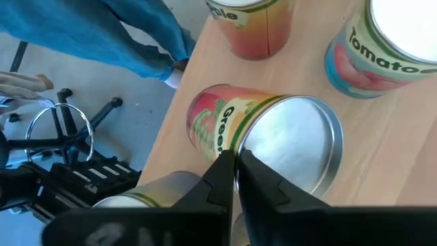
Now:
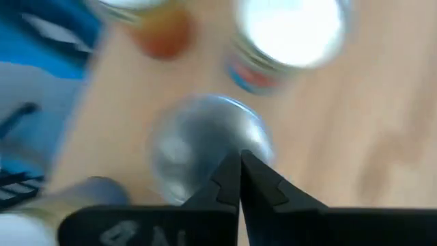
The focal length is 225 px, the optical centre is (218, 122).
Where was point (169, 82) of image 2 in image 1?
[255, 81]
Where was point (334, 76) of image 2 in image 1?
out of view
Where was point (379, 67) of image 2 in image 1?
out of view
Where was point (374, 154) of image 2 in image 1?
out of view
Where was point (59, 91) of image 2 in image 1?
[139, 88]
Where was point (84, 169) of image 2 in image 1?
[169, 163]
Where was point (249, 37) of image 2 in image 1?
[375, 28]
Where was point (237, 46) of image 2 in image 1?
[347, 40]
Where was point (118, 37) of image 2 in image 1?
[206, 36]
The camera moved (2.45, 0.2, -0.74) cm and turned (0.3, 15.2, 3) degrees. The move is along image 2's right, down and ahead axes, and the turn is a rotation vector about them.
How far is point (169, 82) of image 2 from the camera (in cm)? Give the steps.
Same point in image 1: (255, 81)
Lens distortion: small
With the camera's turn undone = (255, 81) rotated by (-0.3, -15.2, -3) degrees = (193, 82)
Disparity in x = 193 − 169 = 24 px
Pixels from centre = 193 − 218 = -25 px
Depth = (focal length × move right − pixels from centre × move ahead) ÷ disparity = (225 × 2.45 − (-25) × (-0.74)) ÷ 24 = (551.25 − 18.5) ÷ 24 = 532.75 ÷ 24 = 22.2 cm
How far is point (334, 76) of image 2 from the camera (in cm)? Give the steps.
Same point in image 1: out of view, so can't triangulate
Estimated depth ≈ 37.8 cm
